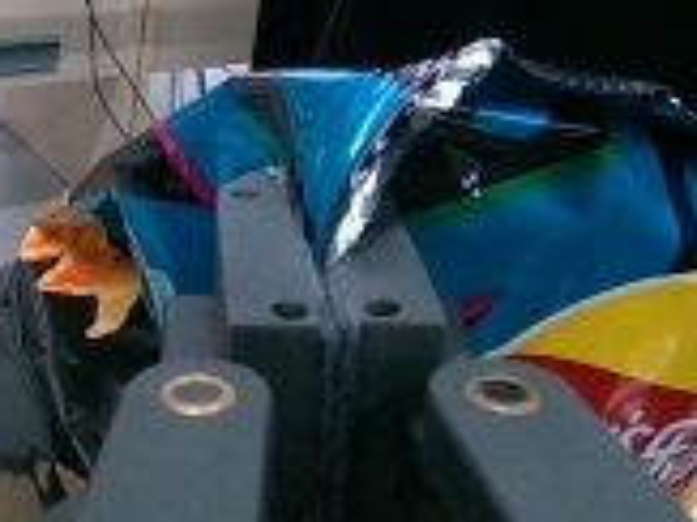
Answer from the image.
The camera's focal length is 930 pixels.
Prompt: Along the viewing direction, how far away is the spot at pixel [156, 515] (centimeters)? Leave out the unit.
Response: 5.9

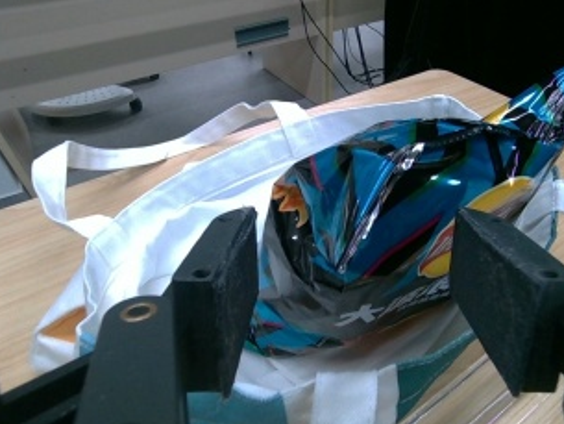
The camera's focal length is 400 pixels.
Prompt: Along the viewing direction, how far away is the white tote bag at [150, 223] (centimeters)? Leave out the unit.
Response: 30.3

